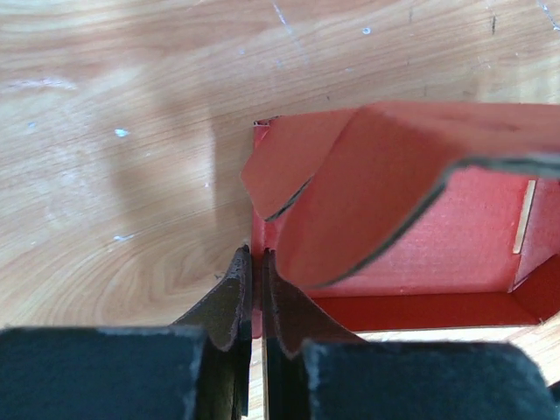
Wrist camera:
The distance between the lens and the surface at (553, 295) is 6.7 in.
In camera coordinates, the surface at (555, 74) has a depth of 7.6 in.
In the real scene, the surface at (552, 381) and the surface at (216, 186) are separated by 10.9 in, point to point.
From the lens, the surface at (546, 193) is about 6.7 in away.
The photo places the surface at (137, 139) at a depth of 5.3 in.
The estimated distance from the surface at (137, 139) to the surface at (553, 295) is 7.4 in.
